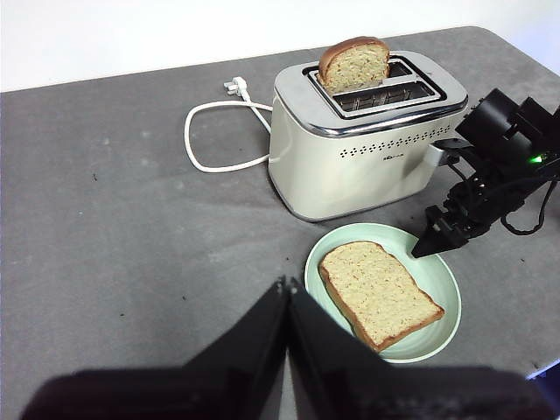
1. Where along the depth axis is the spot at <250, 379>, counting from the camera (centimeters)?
7.2 cm.
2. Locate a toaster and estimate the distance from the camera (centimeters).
<350, 167>, 50.5 cm
